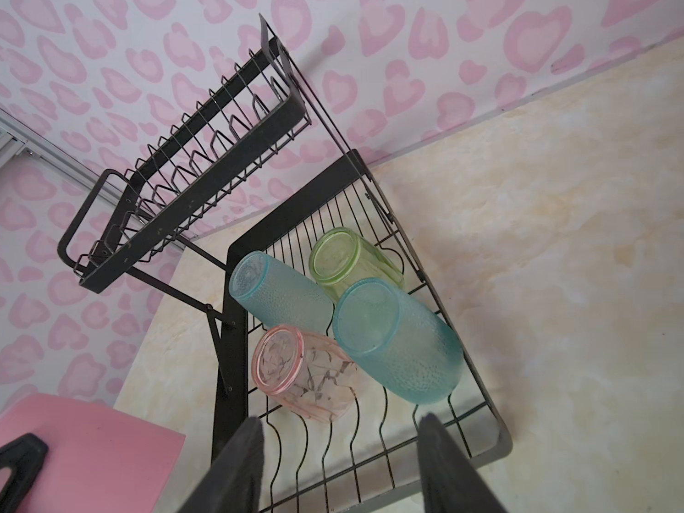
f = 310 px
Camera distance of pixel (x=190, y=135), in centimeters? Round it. 41 centimetres
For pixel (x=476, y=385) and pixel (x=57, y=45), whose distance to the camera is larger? pixel (x=57, y=45)
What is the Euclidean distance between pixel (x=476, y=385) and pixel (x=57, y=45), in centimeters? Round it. 76 centimetres
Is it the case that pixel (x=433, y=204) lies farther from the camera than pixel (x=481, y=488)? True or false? true
